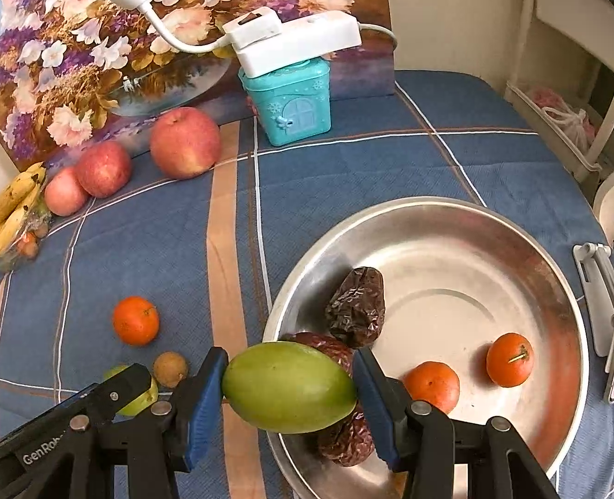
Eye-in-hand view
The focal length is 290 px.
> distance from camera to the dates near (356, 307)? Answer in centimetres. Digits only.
16.0
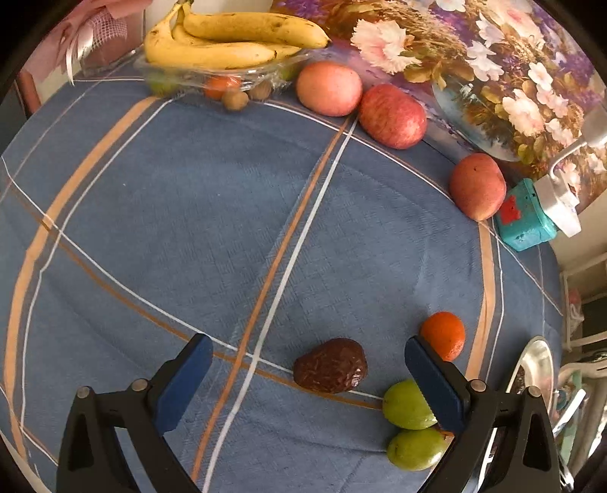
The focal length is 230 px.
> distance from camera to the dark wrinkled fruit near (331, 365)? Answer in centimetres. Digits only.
12.1
